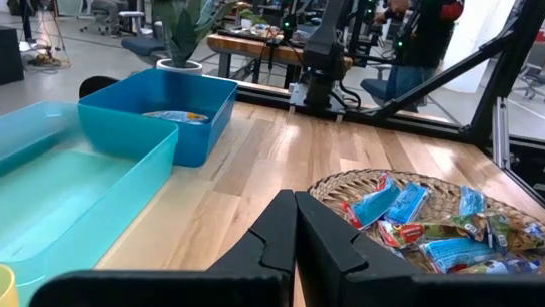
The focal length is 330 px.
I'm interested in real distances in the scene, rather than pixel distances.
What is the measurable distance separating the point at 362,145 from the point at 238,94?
1.062ft

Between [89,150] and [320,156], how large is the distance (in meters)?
0.358

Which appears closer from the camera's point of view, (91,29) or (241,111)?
(241,111)

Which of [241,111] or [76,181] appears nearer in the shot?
[76,181]

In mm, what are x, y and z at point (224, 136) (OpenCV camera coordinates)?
(-85, -30, 578)

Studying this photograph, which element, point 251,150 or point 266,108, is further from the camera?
point 266,108

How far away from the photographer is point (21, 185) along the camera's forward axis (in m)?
0.360

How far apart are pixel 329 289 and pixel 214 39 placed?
1608 mm

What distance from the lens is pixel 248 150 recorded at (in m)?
0.539

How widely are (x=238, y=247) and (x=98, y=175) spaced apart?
39.8 cm

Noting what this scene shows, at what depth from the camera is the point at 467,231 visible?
0.359 metres

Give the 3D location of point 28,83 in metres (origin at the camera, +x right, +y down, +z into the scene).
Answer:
(-2.052, -0.586, 2.674)

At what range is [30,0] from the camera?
3417mm

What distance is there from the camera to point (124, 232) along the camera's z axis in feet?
1.061

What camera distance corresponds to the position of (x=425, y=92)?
73.2 centimetres

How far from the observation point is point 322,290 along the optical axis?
0.071 metres

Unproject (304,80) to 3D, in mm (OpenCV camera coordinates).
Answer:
(83, -191, 851)

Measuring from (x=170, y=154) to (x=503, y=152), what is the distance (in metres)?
0.651

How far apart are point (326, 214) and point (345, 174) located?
0.420 m

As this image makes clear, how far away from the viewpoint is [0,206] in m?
0.325

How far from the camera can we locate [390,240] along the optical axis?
336 millimetres

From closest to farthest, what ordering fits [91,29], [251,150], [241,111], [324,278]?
[324,278] < [251,150] < [241,111] < [91,29]

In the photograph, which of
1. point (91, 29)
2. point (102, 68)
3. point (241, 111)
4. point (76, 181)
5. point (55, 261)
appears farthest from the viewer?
point (91, 29)
